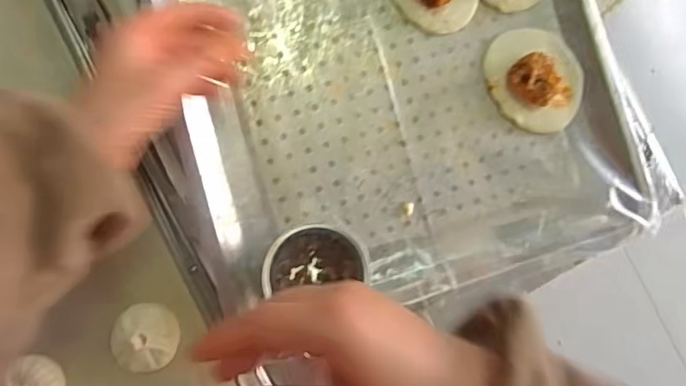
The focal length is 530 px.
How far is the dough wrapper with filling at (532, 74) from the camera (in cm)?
47.7
